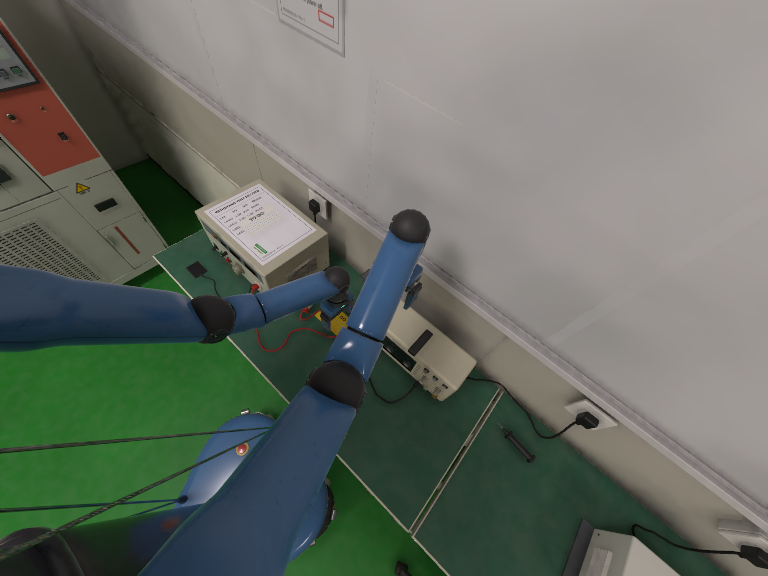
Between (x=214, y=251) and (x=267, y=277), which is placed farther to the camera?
(x=214, y=251)

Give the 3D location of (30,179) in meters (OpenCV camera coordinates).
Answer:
(-1.352, -0.415, 1.154)

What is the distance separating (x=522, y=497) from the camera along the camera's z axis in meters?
0.824

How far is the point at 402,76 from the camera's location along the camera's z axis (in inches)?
22.65

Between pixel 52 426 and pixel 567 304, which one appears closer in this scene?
pixel 567 304

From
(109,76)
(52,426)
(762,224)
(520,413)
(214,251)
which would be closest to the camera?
(762,224)

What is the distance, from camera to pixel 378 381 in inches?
37.12

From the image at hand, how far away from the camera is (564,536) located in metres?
0.788

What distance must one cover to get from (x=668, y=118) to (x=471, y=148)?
276 mm

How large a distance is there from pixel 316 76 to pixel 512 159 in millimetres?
513

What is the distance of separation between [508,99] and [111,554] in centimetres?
100.4

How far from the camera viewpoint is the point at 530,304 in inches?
27.72

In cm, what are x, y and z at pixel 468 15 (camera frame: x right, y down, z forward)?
(12.5, -40.5, 44.8)

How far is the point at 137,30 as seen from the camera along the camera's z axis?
1209 millimetres

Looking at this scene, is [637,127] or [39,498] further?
[39,498]

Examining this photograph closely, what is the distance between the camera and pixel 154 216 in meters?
2.106

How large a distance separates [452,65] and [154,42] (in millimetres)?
1342

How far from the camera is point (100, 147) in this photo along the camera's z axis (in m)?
2.137

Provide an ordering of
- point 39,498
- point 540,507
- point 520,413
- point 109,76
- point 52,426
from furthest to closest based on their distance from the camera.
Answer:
point 109,76, point 52,426, point 39,498, point 520,413, point 540,507

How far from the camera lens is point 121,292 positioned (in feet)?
1.461

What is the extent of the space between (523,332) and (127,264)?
198.1 centimetres

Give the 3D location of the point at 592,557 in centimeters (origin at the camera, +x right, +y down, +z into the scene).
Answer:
(50.3, 65.1, 72.8)

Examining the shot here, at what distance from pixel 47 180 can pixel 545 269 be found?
1.800 metres
